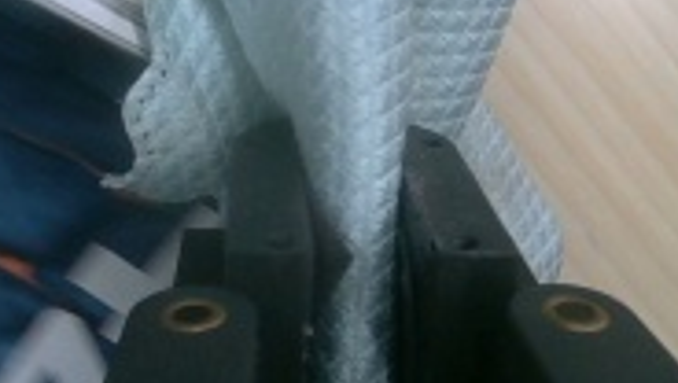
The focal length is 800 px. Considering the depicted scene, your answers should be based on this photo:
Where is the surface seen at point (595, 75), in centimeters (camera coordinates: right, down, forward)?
(5.8, -2.7, 18.8)

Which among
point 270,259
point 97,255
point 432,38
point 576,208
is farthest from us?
point 576,208

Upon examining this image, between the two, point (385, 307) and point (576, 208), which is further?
point (576, 208)

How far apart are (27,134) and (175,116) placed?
0.046 meters

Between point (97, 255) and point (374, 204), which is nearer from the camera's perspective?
point (374, 204)

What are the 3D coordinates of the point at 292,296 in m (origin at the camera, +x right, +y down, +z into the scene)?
(-0.004, 0.009, 0.073)

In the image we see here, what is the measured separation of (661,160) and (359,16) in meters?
0.129

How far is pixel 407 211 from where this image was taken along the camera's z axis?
82mm

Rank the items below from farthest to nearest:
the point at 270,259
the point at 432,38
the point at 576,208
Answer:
the point at 576,208 → the point at 432,38 → the point at 270,259

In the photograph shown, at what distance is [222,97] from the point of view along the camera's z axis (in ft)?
0.309

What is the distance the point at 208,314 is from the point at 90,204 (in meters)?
0.069

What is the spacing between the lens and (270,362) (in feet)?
0.241

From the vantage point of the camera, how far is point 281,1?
0.083 metres

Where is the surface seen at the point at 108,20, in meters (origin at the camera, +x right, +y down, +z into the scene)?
(-0.041, -0.030, 0.136)

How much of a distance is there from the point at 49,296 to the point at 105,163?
24mm

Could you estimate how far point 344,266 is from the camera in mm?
83

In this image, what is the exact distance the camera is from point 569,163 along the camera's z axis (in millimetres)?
179

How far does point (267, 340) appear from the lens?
0.240ft

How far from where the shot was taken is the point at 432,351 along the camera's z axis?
0.249 feet

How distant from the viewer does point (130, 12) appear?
137 millimetres

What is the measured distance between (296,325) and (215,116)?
0.032 meters

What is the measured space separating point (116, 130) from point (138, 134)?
0.125 ft

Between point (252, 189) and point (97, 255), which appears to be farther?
point (97, 255)
